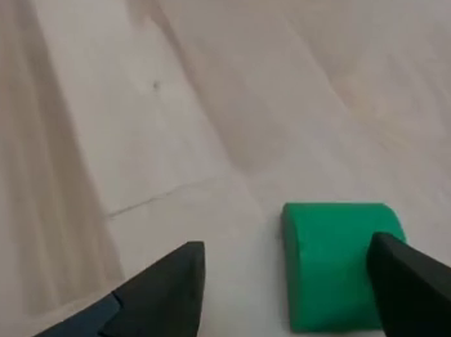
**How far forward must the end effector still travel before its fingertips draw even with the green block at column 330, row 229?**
The green block at column 330, row 229: 0.2 inches.

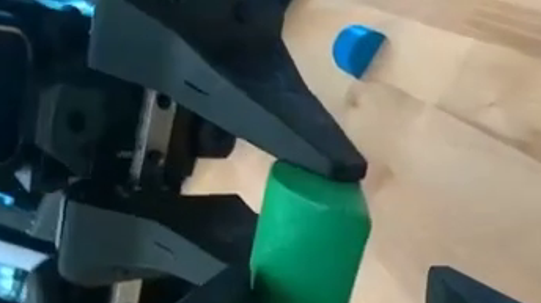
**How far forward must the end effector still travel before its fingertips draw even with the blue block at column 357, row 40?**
The blue block at column 357, row 40: 11.8 inches.

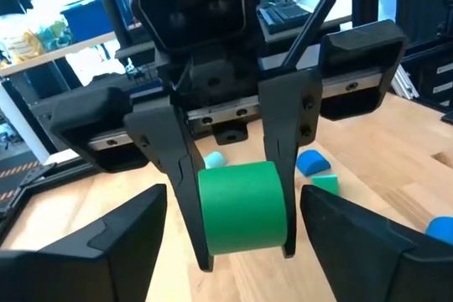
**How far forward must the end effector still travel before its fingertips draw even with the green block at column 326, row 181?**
The green block at column 326, row 181: 7.8 inches.

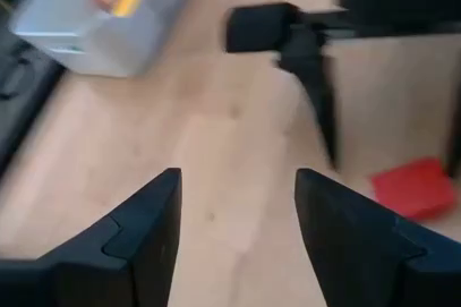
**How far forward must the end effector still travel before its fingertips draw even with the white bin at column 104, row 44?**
The white bin at column 104, row 44: 10.1 inches.

